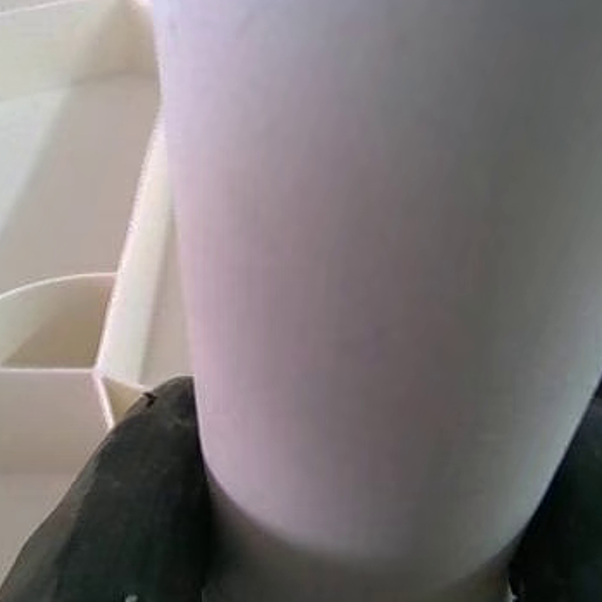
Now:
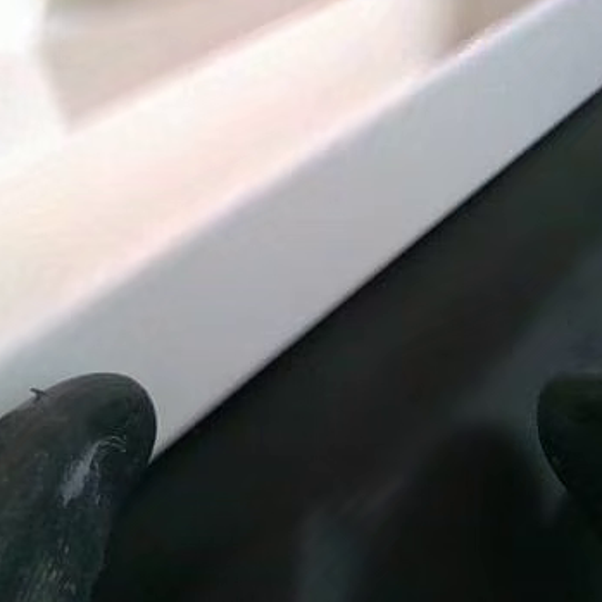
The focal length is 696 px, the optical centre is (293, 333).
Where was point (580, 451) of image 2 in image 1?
on the gripper
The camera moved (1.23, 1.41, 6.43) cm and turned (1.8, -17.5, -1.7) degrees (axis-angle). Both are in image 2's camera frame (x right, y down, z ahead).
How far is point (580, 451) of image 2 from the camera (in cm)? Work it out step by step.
Match in image 1: it moves with the camera, so can't triangulate
Depth by eye ≈ 8.9 cm
